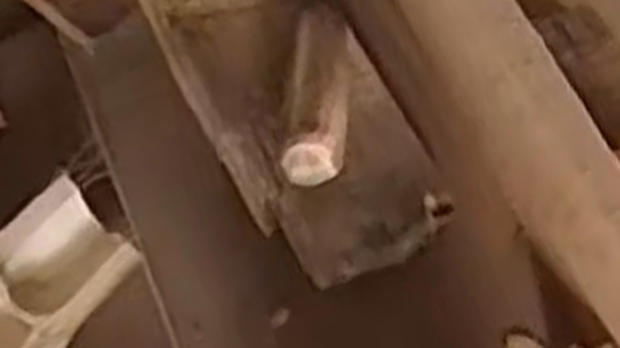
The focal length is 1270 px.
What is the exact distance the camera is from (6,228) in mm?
631

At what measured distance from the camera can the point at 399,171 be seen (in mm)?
642

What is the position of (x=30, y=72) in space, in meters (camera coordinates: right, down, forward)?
(-0.162, -0.059, 0.731)

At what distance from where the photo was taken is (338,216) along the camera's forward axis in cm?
61.3

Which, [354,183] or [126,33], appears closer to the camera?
[354,183]

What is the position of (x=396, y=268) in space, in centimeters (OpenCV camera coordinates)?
(4.1, 4.6, 61.4)

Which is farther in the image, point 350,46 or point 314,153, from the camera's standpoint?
point 350,46

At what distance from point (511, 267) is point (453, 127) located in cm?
9.4

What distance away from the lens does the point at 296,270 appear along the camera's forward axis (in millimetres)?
610

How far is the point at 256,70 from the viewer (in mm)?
662

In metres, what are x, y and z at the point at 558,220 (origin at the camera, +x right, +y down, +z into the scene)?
(0.117, 0.022, 0.599)

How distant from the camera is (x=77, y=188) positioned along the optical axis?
649 millimetres

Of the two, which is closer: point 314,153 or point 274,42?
point 314,153

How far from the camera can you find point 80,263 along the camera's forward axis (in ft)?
2.125

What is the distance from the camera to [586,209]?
566 mm

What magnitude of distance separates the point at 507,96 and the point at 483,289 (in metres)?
0.096

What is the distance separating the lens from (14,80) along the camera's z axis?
2.420 ft

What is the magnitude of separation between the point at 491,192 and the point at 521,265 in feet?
0.149

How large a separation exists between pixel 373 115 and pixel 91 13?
7.11 inches

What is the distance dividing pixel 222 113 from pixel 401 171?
9.6cm

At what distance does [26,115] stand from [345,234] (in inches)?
8.21
